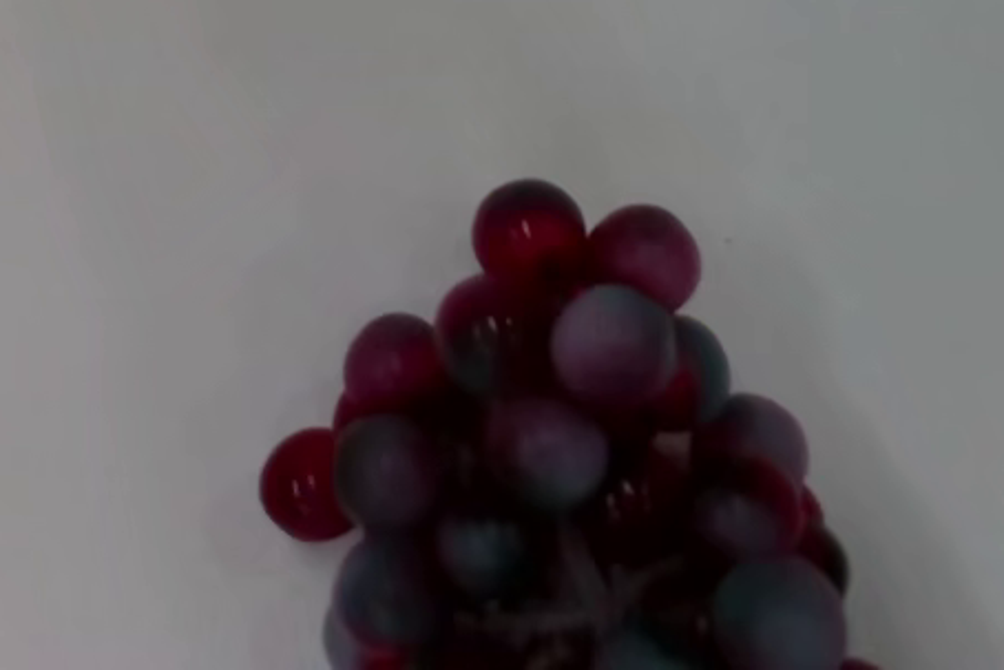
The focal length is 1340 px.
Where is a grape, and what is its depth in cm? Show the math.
Position in the image: (299, 476)
Opposite edges: (290, 437), (311, 541)
Span in pixels = sqrt((311 - 290)^2 + (541 - 437)^2) = 106 px
Physical span: about 2.0 cm
Depth = focal length * physical span / span in pixels = 1340 * 2.0 / 106 = 25.3 cm
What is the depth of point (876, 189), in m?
0.296
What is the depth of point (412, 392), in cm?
24.3
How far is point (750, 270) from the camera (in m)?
0.293
